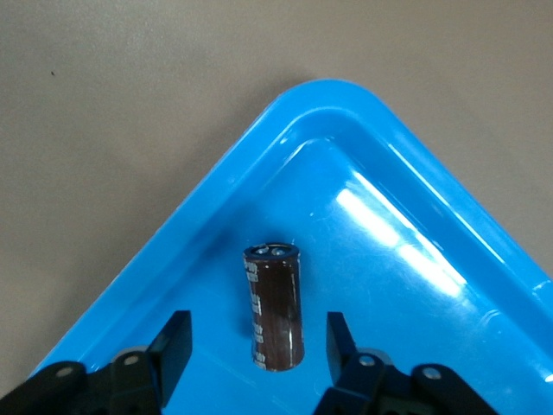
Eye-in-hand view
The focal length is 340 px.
Query: Find the depth of point (106,261). Answer in a sentence.
Result: In this image, the depth of point (106,261) is roughly 19 cm.
Query: Camera-wise, the capacitor at pixel (274,306) or point (154,368), which is closer? Answer in a sentence.
Result: Out of the capacitor at pixel (274,306) and point (154,368), closest to the camera is point (154,368).
Query: How far back from the lens is the blue tray at pixel (415,217)? Answer in a sentence.
Result: In this image, the depth of the blue tray at pixel (415,217) is roughly 19 cm.
Query: What's the depth to point (390,115)? Use a full sentence.
Result: The distance from the camera to point (390,115) comes out to 15 cm.
Query: Roughly how far is the blue tray at pixel (415,217) from the capacitor at pixel (274,306) in the actual scene? Answer in a sentence.
Result: The distance separating the blue tray at pixel (415,217) and the capacitor at pixel (274,306) is roughly 9 cm.
Query: Does point (519,216) lie beyond 10 cm of the camera? Reply YES or NO.
Result: YES.
Query: What's the distance to point (92,365) from the camera position? Answer in a sentence.
Result: In this image, the depth of point (92,365) is roughly 17 cm.
Query: Of point (536,320) and point (385,400), which has the smaller depth? Answer in a sentence.
Result: Out of point (536,320) and point (385,400), closest to the camera is point (385,400).
